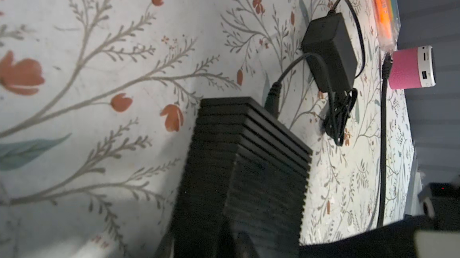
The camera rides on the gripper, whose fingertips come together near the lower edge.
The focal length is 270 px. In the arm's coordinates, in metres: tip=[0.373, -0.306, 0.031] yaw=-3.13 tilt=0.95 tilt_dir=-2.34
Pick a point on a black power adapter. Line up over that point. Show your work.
Black power adapter: at (328, 55)
Going straight down, the gripper lands at: (201, 250)
Error right in the image: about 0.135 m
Error up in the image: about 0.094 m
Image right, in the arm's axes = (cos(yaw), sin(yaw)) = (cos(-3.13), sin(-3.13)) = (-1.000, -0.012)
Image up, in the arm's axes = (-sin(yaw), cos(yaw)) = (0.012, -1.000)
Move = error right * image right + error up * image up = 0.135 * (-1.000, -0.012) + 0.094 * (0.012, -1.000) = (-0.134, -0.096) m
Goal = tip + move = (0.373, -0.306) + (-0.134, -0.096) = (0.239, -0.402) m
Distance to move = sqrt((-0.134)^2 + (-0.096)^2) = 0.165 m
Lined up before moving (within 0.02 m)? 0.165 >= 0.02, so no
